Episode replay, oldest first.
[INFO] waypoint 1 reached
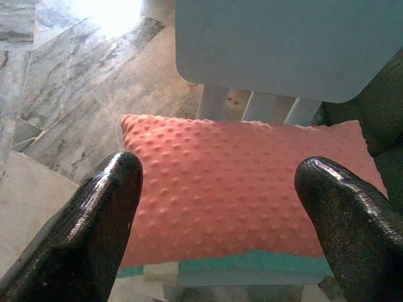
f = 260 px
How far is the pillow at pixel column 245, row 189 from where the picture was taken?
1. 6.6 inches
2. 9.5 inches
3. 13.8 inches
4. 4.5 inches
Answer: 3. 13.8 inches
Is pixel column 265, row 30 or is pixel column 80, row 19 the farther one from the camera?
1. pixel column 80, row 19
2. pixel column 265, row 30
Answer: 1. pixel column 80, row 19
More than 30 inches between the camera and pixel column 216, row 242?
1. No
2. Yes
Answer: 1. No
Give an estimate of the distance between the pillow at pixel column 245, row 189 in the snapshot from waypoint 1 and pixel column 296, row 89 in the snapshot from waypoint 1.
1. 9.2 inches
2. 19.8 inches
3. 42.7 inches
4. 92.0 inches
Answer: 1. 9.2 inches
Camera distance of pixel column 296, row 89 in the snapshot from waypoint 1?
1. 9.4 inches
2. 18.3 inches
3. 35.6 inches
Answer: 2. 18.3 inches
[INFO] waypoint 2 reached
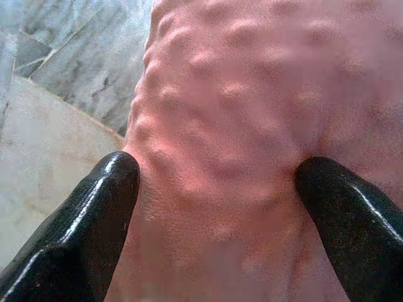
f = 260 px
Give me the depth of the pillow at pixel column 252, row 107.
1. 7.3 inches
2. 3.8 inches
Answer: 2. 3.8 inches
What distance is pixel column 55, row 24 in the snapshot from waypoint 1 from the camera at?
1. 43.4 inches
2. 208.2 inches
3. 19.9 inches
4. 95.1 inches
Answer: 1. 43.4 inches
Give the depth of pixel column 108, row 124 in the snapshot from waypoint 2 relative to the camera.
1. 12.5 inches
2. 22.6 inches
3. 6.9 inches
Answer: 2. 22.6 inches
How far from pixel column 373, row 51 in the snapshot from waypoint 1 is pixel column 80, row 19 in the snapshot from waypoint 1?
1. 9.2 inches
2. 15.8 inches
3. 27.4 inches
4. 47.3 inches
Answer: 4. 47.3 inches
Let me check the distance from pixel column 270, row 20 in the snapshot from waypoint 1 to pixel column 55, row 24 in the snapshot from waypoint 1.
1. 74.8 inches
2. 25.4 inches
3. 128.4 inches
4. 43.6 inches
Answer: 4. 43.6 inches
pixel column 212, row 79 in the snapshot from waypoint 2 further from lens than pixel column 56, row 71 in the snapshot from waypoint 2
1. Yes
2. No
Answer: 2. No
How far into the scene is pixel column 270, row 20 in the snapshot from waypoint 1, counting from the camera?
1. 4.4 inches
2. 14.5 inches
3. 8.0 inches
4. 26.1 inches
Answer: 2. 14.5 inches
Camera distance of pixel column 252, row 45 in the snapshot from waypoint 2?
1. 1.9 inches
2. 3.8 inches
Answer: 2. 3.8 inches
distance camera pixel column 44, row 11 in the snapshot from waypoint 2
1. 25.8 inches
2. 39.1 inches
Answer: 1. 25.8 inches
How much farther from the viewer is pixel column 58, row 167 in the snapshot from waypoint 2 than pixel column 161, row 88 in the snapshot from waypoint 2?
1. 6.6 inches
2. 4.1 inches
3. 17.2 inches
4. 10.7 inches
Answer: 3. 17.2 inches
